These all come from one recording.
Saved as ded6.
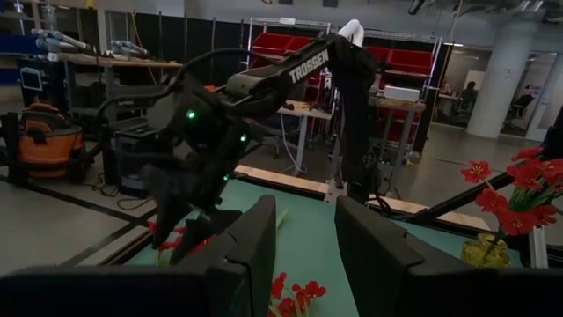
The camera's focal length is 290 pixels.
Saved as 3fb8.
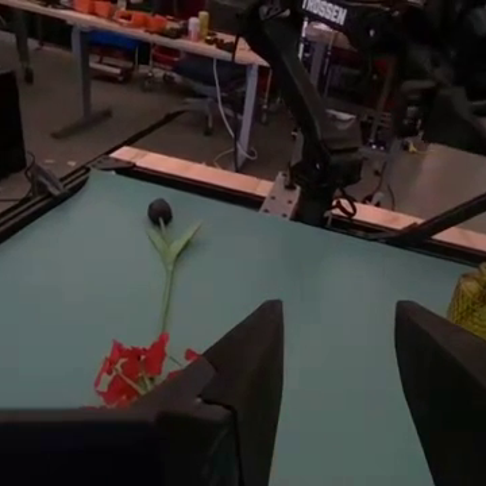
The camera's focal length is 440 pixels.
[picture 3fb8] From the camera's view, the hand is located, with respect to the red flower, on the right.
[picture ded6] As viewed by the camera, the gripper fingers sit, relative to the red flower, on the left.
